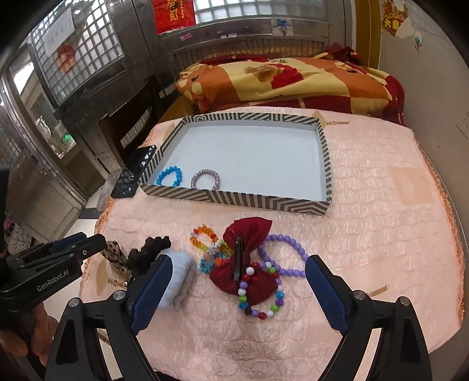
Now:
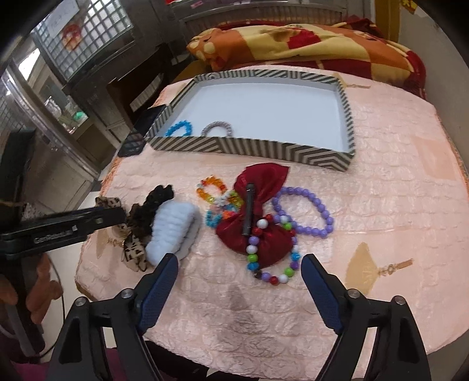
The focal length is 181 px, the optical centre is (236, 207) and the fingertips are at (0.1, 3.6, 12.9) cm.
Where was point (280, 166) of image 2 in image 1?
[264, 220]
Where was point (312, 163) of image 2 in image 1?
[293, 211]
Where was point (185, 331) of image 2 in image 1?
[188, 361]
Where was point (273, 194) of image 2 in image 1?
[258, 244]
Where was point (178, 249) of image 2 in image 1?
[178, 293]
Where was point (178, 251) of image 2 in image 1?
[178, 295]
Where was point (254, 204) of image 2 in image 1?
[242, 254]
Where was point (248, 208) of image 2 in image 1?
[237, 258]
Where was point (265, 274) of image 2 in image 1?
[254, 311]
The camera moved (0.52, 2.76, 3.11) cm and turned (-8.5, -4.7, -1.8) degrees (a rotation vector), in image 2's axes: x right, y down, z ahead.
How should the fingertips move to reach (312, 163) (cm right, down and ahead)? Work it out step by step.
Match in image 1: (293, 211)
Lens distortion: too large to triangulate
Depth ~ 21.6 cm
Right of the camera ~ 9.9 cm
Down from the camera ~ -5.7 cm
Offset = (right, down, depth) - fingertips = (9.9, -5.7, 21.6) - (0.1, 3.6, 12.9) = (9.8, -9.3, 8.7) cm
Would the fingertips close on that exact spot? no
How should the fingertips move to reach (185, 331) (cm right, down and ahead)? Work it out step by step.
Match in image 1: (188, 361)
Lens distortion: too large to triangulate
Depth ~ 16.5 cm
Right of the camera ~ -5.7 cm
Down from the camera ~ 14.1 cm
Offset = (right, down, depth) - fingertips = (-5.7, 14.1, 16.5) - (0.1, 3.6, 12.9) = (-5.8, 10.5, 3.6) cm
Would the fingertips close on that exact spot? no
